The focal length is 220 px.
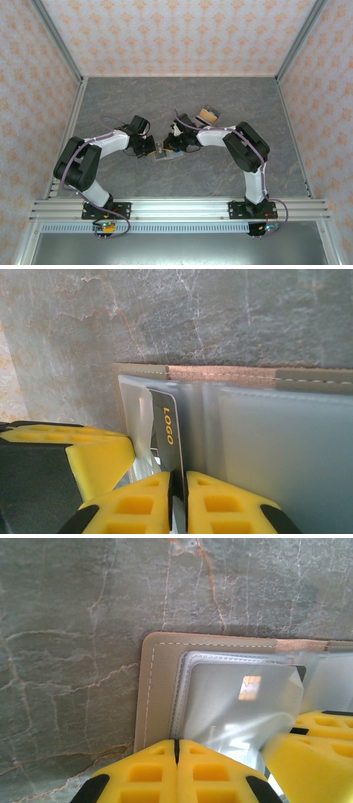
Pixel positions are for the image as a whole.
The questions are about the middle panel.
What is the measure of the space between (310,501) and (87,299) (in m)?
0.15

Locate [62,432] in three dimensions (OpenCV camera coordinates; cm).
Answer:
(-6.6, 1.9, 12.2)

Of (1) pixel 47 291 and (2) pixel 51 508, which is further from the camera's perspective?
(1) pixel 47 291

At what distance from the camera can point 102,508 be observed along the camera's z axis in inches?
2.45

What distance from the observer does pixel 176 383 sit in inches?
3.50

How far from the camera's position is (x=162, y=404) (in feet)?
0.31

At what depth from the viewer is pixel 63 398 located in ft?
0.76

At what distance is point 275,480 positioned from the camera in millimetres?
66

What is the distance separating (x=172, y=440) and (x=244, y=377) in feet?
0.13

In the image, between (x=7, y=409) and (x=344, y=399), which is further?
(x=7, y=409)

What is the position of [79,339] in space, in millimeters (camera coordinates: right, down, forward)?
(-72, -44, 156)

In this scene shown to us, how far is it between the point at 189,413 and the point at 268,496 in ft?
0.13

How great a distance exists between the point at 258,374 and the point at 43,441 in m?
0.10

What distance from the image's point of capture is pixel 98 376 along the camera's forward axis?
15.2 centimetres

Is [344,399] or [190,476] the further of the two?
[190,476]

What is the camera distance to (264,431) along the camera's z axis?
2.57 inches

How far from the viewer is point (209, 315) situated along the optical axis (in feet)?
0.24
